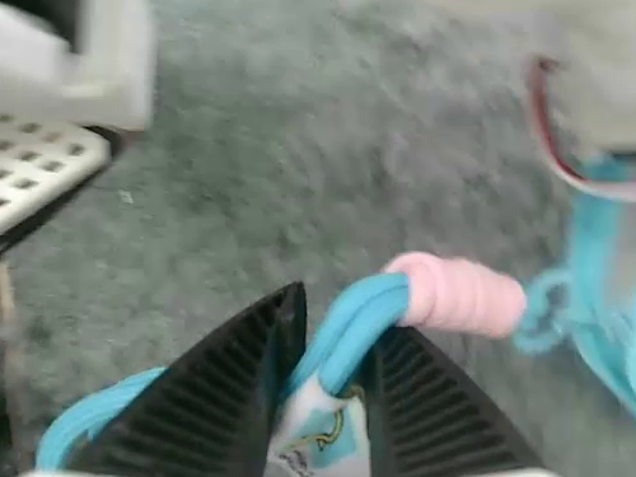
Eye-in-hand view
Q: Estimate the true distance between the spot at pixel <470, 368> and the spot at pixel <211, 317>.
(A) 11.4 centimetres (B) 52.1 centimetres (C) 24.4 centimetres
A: (A) 11.4 centimetres
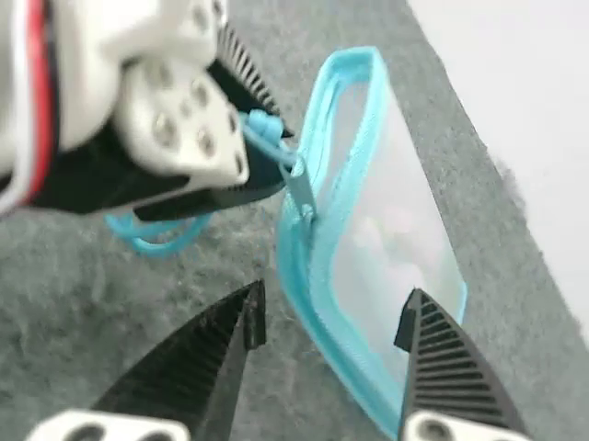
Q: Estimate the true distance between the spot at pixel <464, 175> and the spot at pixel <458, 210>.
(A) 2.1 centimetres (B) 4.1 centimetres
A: (B) 4.1 centimetres
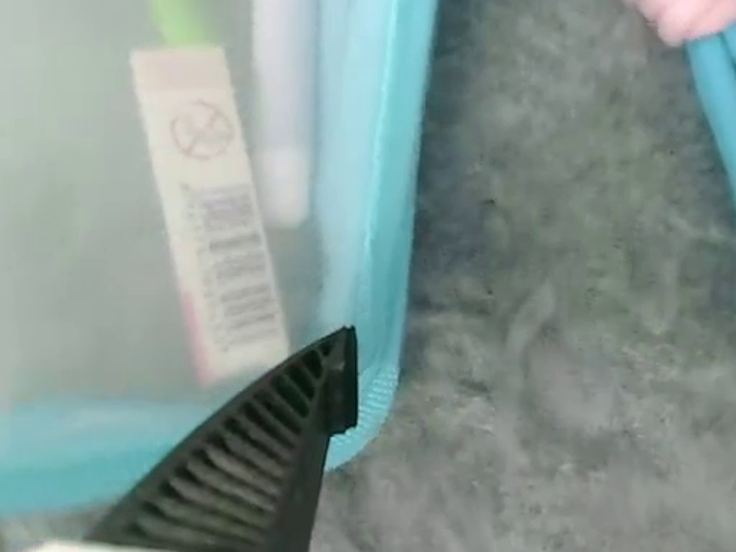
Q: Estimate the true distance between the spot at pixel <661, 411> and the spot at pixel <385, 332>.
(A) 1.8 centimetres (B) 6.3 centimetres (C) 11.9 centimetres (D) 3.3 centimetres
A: (B) 6.3 centimetres
